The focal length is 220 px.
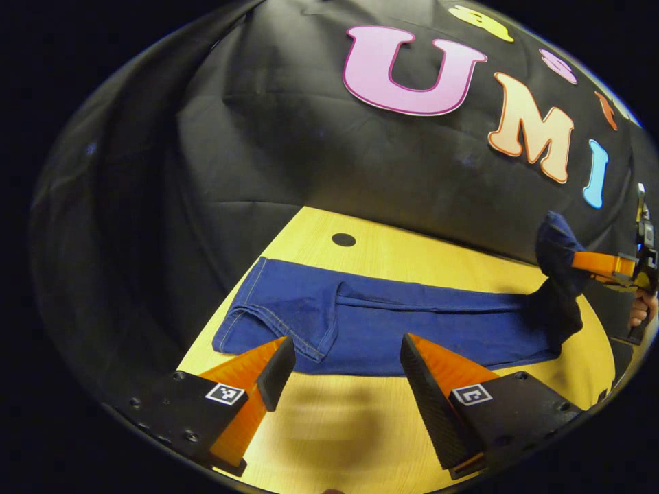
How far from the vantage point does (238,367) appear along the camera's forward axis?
89 mm

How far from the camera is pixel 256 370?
8.8 centimetres

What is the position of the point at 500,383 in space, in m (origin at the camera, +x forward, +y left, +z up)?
(0.051, -0.067, -0.063)

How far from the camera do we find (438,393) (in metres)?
0.063

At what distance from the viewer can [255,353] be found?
0.106 m

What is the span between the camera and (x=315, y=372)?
8.22 inches

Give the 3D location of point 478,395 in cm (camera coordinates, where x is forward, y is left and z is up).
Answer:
(4.9, -5.3, -6.3)

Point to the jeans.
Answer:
(391, 323)

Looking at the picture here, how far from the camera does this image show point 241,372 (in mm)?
85

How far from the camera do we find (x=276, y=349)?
0.114m

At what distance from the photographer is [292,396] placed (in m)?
0.184
